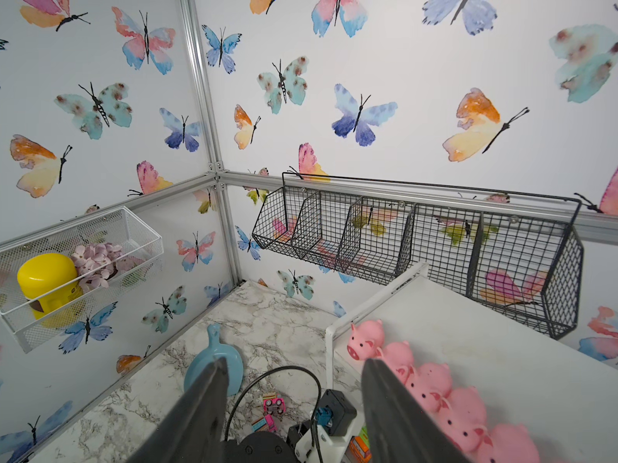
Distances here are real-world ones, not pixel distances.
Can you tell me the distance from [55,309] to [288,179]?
53.6 cm

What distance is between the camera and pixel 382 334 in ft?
0.974

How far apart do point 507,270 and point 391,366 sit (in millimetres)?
409

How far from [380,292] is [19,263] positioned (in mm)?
647

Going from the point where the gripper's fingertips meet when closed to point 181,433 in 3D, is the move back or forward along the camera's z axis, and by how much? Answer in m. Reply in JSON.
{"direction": "back", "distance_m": 0.031}

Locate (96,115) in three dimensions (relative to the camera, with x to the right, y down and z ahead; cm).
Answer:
(-48.7, -24.9, 55.2)

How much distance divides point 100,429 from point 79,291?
32.3 centimetres

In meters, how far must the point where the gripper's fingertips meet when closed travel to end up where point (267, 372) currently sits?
0.607

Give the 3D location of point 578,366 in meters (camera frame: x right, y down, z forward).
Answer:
(0.272, 0.128, 0.287)

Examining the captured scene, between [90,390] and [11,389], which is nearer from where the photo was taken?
[11,389]

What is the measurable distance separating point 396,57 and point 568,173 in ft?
1.084

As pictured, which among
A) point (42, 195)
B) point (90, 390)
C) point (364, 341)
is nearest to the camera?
point (364, 341)

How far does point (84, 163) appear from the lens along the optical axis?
0.547 metres

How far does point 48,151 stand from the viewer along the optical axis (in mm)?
493

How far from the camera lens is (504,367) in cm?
28.5

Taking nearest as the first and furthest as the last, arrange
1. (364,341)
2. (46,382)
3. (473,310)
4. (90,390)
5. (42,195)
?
(364,341)
(473,310)
(42,195)
(46,382)
(90,390)

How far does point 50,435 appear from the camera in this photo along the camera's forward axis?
570 mm

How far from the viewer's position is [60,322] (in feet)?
1.385

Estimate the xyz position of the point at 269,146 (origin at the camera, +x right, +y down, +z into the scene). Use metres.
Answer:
(-0.111, -0.219, 0.710)

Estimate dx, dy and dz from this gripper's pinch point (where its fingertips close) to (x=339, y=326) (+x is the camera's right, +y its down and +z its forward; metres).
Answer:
(0.042, 0.052, 0.208)

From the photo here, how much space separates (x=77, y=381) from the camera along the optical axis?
0.604 metres

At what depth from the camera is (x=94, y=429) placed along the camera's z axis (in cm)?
53.4

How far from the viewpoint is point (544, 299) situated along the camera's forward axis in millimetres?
492

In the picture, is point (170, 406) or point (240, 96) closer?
point (170, 406)

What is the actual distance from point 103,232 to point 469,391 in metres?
0.703

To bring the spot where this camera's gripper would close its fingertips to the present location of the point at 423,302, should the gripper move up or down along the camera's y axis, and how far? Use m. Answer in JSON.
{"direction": "down", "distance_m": 0.041}

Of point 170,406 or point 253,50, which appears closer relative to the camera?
point 170,406
